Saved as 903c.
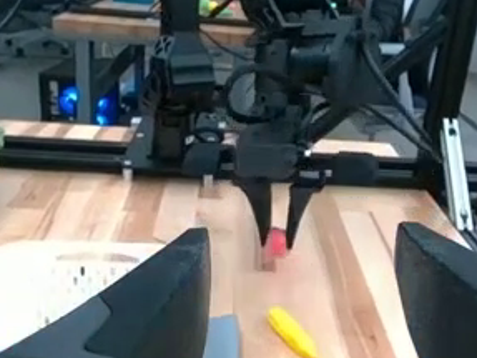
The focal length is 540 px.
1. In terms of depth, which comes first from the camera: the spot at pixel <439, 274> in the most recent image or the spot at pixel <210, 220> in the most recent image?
the spot at pixel <439, 274> in the most recent image
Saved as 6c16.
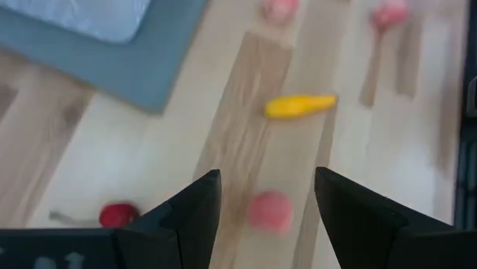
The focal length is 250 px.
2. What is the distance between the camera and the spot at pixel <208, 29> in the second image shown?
about 21.2 cm
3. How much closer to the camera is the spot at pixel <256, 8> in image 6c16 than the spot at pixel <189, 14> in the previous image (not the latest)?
43.4 cm
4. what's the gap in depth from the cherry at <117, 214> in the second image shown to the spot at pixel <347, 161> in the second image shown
about 5.3 cm
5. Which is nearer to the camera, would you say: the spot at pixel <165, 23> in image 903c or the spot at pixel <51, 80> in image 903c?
the spot at pixel <165, 23> in image 903c
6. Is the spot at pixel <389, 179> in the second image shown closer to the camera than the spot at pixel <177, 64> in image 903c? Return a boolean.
true
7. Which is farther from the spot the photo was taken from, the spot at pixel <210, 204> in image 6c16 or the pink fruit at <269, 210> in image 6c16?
the pink fruit at <269, 210> in image 6c16
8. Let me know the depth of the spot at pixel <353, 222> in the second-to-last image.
about 65.7 cm
